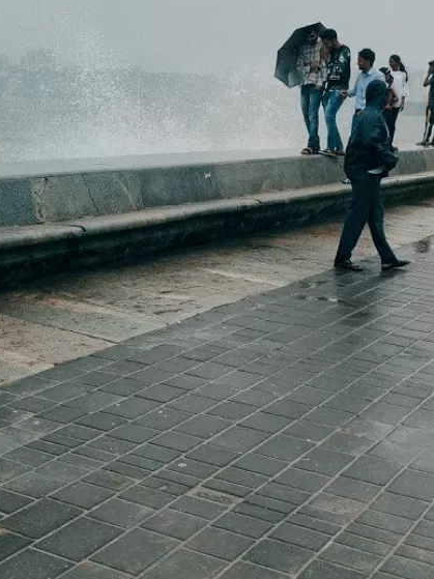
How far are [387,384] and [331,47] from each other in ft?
26.6

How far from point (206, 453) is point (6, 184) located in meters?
4.04

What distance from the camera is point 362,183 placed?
9.44 meters

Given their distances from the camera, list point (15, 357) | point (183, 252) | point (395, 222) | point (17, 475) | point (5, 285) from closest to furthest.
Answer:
point (17, 475) → point (15, 357) → point (5, 285) → point (183, 252) → point (395, 222)

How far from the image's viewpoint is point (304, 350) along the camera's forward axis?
6.67 metres

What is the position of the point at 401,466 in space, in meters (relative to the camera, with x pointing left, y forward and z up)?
(-0.82, 4.76, -0.79)

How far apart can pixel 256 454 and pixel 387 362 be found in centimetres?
196

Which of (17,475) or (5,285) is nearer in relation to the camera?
(17,475)

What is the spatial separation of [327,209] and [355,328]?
19.1 ft

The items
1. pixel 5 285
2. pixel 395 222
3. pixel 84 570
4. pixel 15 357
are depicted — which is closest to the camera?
pixel 84 570

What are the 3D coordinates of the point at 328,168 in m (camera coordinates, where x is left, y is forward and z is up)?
(-1.44, 13.42, 1.57)

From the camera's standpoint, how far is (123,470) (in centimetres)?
453

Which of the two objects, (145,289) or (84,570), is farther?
(145,289)

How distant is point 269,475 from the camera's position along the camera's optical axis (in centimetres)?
457

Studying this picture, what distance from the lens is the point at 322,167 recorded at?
43.5 ft

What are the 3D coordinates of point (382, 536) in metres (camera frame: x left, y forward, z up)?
(-0.62, 4.05, -0.93)

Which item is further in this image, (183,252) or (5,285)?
(183,252)

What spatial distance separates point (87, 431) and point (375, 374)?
2007mm

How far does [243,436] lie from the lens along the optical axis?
16.5 ft

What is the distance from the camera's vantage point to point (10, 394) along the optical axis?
5.47 m

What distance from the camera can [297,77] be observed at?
526 inches

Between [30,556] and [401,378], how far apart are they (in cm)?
306

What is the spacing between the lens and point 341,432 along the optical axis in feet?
16.9
